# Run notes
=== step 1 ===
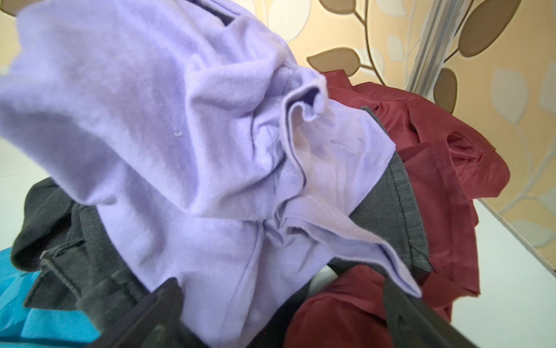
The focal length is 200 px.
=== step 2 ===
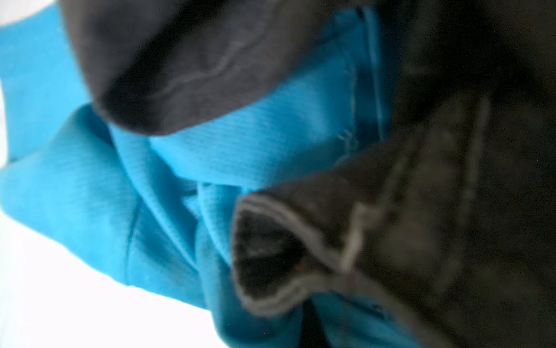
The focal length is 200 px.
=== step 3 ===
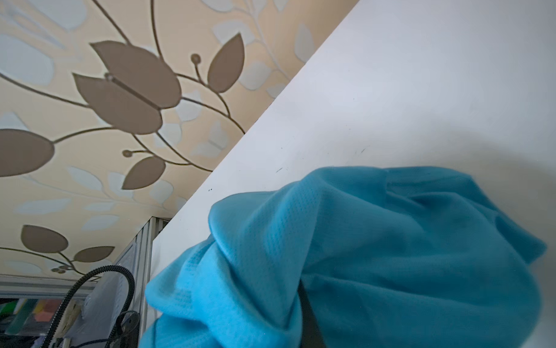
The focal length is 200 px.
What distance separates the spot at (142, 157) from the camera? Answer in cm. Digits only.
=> 45
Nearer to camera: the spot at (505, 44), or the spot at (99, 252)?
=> spot at (505, 44)
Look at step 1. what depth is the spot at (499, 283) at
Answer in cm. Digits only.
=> 18
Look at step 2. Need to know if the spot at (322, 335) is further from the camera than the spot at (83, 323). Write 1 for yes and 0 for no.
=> 0
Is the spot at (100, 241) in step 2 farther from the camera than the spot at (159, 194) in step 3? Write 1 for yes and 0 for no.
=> 0
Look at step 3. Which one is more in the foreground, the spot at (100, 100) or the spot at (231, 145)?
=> spot at (100, 100)
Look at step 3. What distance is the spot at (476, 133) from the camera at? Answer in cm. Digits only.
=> 17
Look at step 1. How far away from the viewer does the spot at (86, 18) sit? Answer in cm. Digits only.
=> 8
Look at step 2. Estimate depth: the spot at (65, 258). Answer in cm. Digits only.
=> 10
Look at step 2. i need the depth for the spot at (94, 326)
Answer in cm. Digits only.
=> 10
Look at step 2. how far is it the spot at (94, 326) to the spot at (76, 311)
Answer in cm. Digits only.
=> 1
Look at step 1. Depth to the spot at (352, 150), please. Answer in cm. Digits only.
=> 22
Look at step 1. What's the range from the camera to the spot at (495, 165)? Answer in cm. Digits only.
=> 20
